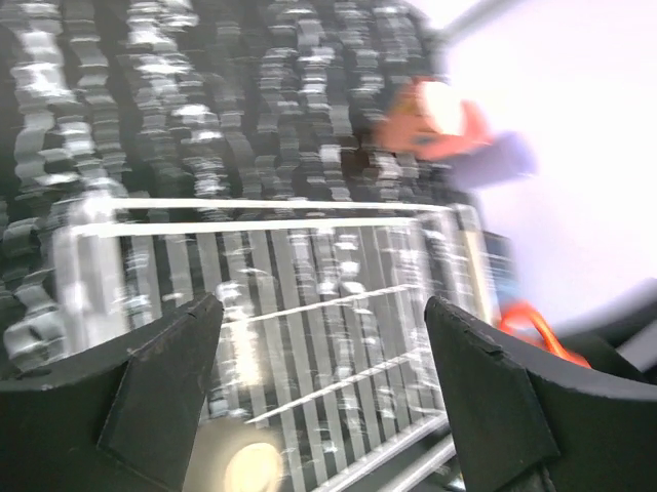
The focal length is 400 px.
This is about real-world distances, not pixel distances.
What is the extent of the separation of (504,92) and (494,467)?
0.884 m

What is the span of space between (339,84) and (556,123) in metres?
0.451

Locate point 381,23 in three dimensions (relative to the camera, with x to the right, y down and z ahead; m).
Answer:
(0.090, -0.399, 0.697)

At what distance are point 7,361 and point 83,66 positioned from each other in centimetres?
25.2

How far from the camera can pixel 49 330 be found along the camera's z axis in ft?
0.969

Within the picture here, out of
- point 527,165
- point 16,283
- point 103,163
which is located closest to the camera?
point 16,283

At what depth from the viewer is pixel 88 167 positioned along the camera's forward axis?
0.336 m

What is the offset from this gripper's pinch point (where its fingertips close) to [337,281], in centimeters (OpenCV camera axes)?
(1.1, 2.0, 34.9)

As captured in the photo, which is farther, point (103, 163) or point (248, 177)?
point (248, 177)

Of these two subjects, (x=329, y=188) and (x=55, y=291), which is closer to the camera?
(x=55, y=291)

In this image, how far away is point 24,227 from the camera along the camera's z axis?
29.8 cm

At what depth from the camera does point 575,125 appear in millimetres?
730

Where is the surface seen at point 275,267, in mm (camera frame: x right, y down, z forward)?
(-60, 19, 442)

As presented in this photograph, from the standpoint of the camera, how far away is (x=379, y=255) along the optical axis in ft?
1.839

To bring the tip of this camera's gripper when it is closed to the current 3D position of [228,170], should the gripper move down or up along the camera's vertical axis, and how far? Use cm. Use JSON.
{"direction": "up", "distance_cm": 10.4}

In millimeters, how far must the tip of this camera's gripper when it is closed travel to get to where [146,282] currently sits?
255

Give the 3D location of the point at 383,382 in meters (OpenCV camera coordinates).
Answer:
(0.069, 0.171, 0.513)

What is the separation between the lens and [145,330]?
0.100 m

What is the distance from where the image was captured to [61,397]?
2.26 inches

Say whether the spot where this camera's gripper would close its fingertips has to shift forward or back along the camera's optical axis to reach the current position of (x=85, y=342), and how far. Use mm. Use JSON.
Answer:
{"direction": "forward", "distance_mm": 158}

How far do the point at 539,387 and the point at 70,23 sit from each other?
17.65 inches

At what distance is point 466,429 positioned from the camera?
106 mm

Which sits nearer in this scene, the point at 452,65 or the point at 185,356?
the point at 185,356

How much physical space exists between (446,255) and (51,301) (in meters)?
0.545

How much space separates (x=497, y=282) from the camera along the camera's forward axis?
2.407 feet

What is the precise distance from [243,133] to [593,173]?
2.071 ft

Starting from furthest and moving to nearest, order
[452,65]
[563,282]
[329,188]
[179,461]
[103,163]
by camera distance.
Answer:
[452,65] > [563,282] > [329,188] > [103,163] > [179,461]
